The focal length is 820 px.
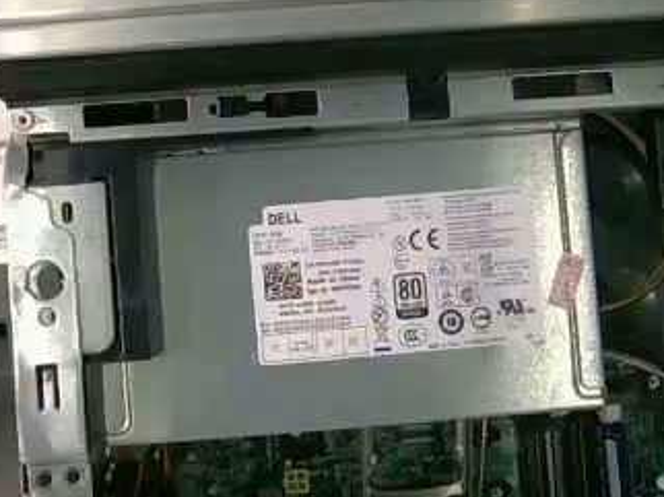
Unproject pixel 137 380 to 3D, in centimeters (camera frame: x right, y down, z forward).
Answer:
(-5.2, 3.5, 21.2)

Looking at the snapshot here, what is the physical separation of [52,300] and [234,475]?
17.8 centimetres

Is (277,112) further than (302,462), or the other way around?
(302,462)

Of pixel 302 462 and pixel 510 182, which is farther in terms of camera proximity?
pixel 302 462

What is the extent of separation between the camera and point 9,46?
36.9 centimetres

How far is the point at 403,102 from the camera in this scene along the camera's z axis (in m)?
0.217

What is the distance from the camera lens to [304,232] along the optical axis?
221 millimetres

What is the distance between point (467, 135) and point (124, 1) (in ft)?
0.717

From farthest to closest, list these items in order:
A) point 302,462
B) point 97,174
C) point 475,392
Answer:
1. point 302,462
2. point 475,392
3. point 97,174

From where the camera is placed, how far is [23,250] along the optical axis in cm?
19.8

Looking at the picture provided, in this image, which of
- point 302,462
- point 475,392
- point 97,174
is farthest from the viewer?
point 302,462

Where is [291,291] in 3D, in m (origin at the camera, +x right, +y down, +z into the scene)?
(-0.011, 0.012, 0.219)

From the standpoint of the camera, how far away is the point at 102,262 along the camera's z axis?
0.662 ft

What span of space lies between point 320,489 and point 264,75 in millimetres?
209

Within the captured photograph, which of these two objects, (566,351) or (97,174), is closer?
(97,174)

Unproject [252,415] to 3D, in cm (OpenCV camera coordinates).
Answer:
(-2.1, 4.4, 21.7)

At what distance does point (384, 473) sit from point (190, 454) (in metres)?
0.085

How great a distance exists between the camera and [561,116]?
0.749ft

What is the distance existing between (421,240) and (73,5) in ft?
0.775

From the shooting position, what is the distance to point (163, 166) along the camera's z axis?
0.215 metres

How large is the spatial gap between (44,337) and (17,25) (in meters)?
0.226

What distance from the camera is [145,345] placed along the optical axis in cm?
20.5

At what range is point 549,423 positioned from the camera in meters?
0.364
